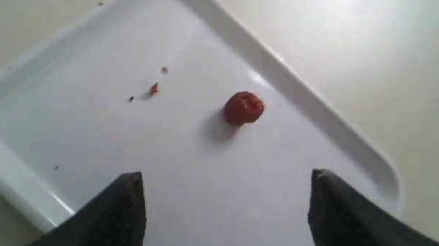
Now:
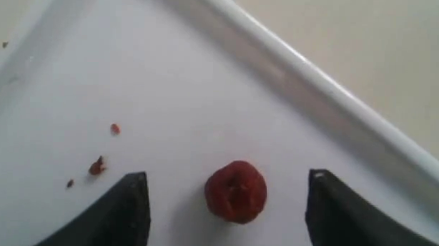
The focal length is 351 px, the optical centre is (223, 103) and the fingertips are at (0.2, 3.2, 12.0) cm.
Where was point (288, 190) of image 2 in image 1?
[272, 125]
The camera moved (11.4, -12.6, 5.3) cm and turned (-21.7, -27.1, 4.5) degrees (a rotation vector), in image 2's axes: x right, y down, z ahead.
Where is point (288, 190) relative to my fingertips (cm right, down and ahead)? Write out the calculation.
In image 1: (272, 125)
Lens distortion: small
Without the rotation = (272, 125) rotated by (21.7, 27.1, -4.5) degrees = (477, -38)
Parallax in y = -38 − 190 = -228 px
Pixels from centre = -38 − 103 = -141 px
Depth = (focal length × move down − pixels from centre × move ahead) / parallax = (351 × (-12.6) − (-141) × 5.3) / (-228) = (-4422.6 − (-747.3)) / (-228) = -3675.3 / (-228) = 16.1 cm
Right of the camera = (x − centre x) × depth / focal length = (288 − 223) × 16.1 / 351 = 3.0 cm
Down from the camera = (y − centre y) × depth / focal length = (190 − 103) × 16.1 / 351 = 4.0 cm
From the fingertips = (right, down, depth) − fingertips = (3.0, 4.0, 16.1) − (0.2, 3.2, 12.0) = (2.8, 0.8, 4.1) cm
Between the fingers? no
